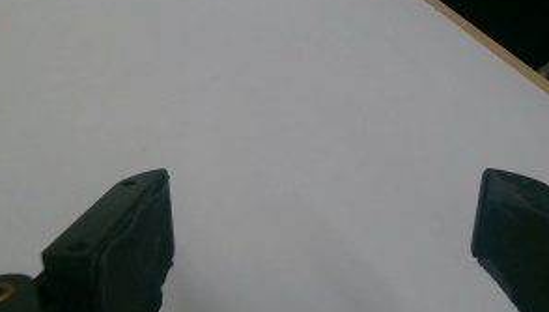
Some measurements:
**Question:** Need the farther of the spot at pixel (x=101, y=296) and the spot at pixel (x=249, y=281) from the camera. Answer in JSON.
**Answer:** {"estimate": "spot at pixel (x=249, y=281)"}

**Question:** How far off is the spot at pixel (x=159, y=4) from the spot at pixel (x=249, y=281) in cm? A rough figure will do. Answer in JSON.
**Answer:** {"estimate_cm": 19}

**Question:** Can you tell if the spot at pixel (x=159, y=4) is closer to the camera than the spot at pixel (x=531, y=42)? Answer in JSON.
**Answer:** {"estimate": true}

